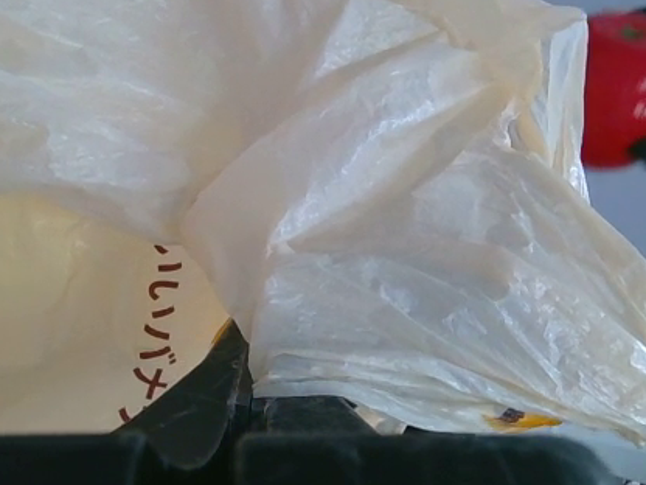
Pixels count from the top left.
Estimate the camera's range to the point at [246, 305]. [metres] 0.130m.
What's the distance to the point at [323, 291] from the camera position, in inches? 5.2in.
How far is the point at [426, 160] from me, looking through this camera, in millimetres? 162mm.
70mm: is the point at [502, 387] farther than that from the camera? Yes.
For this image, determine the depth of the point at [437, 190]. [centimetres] 15.9cm.
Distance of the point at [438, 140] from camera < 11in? Yes.
